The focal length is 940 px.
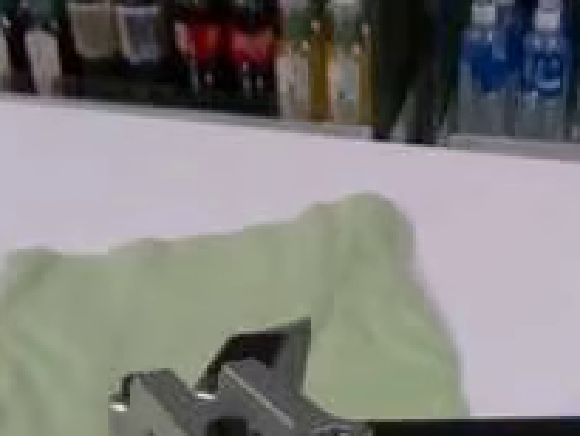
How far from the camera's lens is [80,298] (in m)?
0.41

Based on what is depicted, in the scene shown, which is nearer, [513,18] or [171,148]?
[171,148]

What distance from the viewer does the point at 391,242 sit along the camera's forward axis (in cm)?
41.8

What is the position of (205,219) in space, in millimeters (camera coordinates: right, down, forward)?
(-36, 0, 444)

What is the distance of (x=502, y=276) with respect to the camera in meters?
0.40

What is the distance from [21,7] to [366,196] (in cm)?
107.0

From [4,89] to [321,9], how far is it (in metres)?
0.47

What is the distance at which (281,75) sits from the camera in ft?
4.21

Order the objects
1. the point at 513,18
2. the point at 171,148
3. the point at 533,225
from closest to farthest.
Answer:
the point at 533,225
the point at 171,148
the point at 513,18

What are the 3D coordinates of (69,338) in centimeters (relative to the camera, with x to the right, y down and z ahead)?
(-8.1, 4.5, 38.9)

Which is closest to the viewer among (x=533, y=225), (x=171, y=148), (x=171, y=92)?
(x=533, y=225)

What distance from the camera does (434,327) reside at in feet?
1.23

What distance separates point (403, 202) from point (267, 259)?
71 mm

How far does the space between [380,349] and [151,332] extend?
0.294 ft

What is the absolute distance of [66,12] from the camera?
135.5 centimetres

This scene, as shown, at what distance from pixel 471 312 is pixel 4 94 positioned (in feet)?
3.84

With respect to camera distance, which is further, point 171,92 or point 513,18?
point 171,92

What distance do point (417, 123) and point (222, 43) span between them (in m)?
0.29

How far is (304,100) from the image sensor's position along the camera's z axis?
129.0 centimetres

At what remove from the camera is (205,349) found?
0.38 meters

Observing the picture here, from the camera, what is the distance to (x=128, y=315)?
397mm

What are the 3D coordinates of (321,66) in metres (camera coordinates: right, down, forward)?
(0.044, -0.203, 1.267)

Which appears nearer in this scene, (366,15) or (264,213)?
(264,213)
